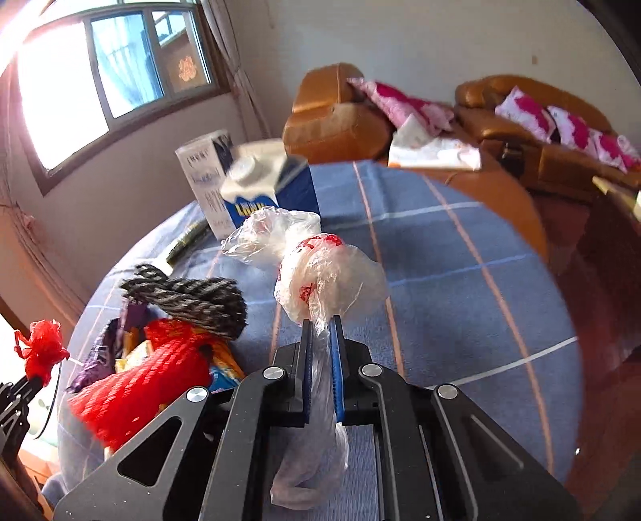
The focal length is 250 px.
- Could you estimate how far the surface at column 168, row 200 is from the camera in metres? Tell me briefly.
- Roughly 1.41 metres.
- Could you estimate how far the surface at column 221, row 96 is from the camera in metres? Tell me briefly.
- Roughly 1.70 metres.
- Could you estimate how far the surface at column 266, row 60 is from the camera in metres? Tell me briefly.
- Roughly 1.77 metres.
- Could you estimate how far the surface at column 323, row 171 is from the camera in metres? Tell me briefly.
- Roughly 0.37 metres.
